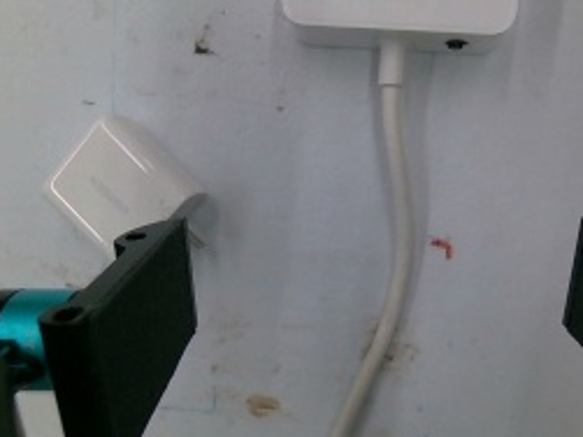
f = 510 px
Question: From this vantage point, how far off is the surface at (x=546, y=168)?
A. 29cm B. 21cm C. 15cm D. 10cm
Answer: B

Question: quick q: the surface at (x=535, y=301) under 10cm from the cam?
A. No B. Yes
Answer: A

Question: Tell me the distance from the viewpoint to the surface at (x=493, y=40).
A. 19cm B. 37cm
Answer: A

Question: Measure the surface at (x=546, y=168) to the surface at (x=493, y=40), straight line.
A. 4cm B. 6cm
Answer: B

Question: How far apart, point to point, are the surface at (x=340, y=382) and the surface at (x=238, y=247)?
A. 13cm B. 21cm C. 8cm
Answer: C

